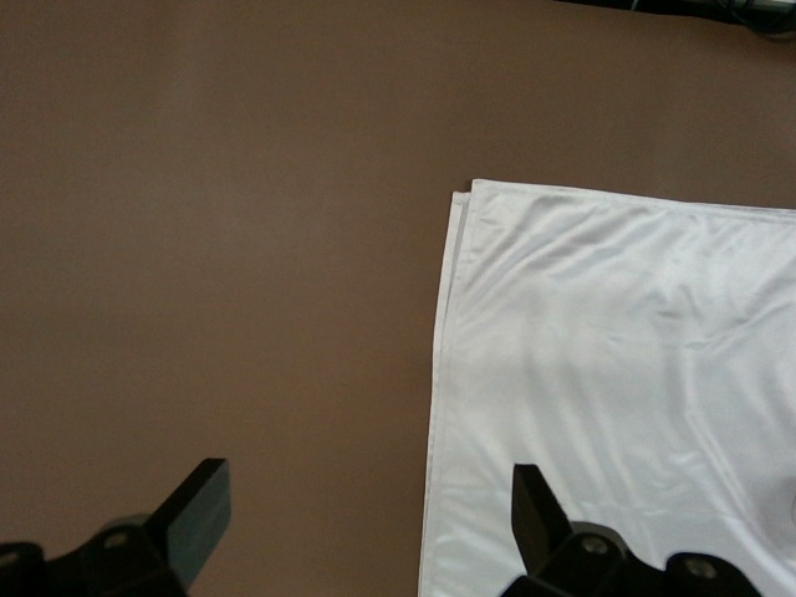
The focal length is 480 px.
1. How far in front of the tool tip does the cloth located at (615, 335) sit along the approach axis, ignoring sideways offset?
362mm.
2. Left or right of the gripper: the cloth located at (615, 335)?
I'm going with right.
